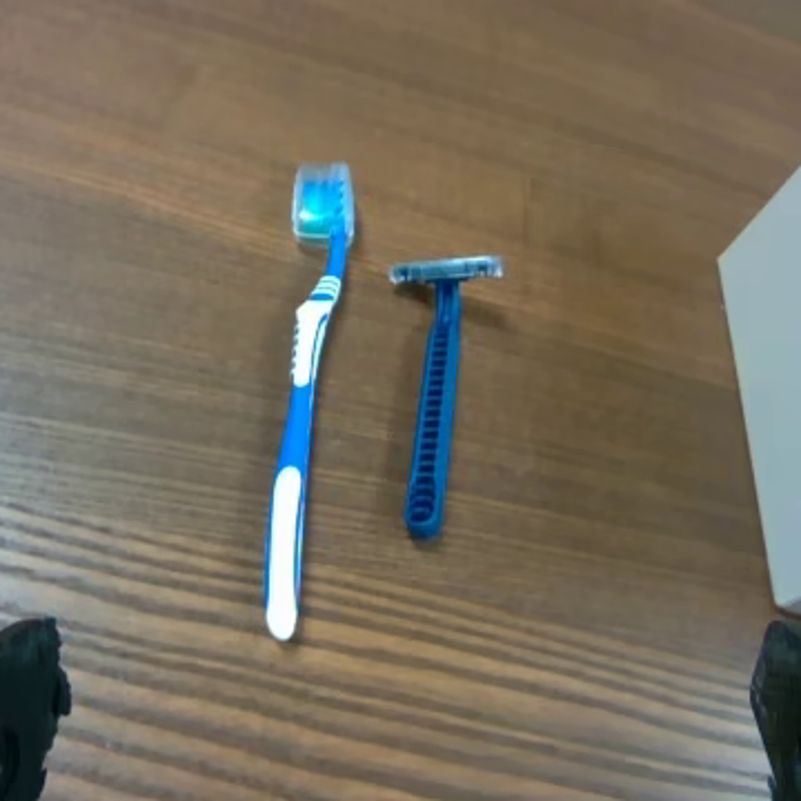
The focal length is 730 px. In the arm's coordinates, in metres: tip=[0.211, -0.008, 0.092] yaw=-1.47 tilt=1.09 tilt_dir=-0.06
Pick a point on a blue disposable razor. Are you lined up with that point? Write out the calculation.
Blue disposable razor: at (443, 274)
Spot straight below the gripper: (282, 774)
Gap right in the image ≈ 0.041 m
Gap up in the image ≈ 0.174 m
Image right, in the arm's axes = (cos(yaw), sin(yaw)) = (cos(-1.47), sin(-1.47)) = (0.101, -0.995)
Image up, in the arm's axes = (-sin(yaw), cos(yaw)) = (0.995, 0.101)
Move = gap right × image right + gap up × image up = 0.041 × (0.101, -0.995) + 0.174 × (0.995, 0.101) = (0.177, -0.023) m
Goal = tip + move = (0.211, -0.008) + (0.177, -0.023) = (0.388, -0.031) m
Distance to move = √(0.177² + (-0.023)²) = 0.178 m
Lined up (within 0.02 m)? 0.178 ≥ 0.02, so no
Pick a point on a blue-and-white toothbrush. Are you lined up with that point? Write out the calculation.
Blue-and-white toothbrush: at (325, 221)
Spot straight below the gripper: (282, 774)
Gap right in the image ≈ -0.006 m, after correcting for the viewing angle (in raw pixels, the point is right of the landing spot)
Gap up in the image ≈ 0.193 m
Image right, in the arm's axes = (cos(yaw), sin(yaw)) = (cos(-1.47), sin(-1.47)) = (0.101, -0.995)
Image up, in the arm's axes = (-sin(yaw), cos(yaw)) = (0.995, 0.101)
Move = gap right × image right + gap up × image up = -0.006 × (0.101, -0.995) + 0.193 × (0.995, 0.101) = (0.191, 0.025) m
Goal = tip + move = (0.211, -0.008) + (0.191, 0.025) = (0.402, 0.017) m
Distance to move = √(0.191² + 0.025²) = 0.193 m
Lined up (within 0.02 m)? 0.193 ≥ 0.02, so no
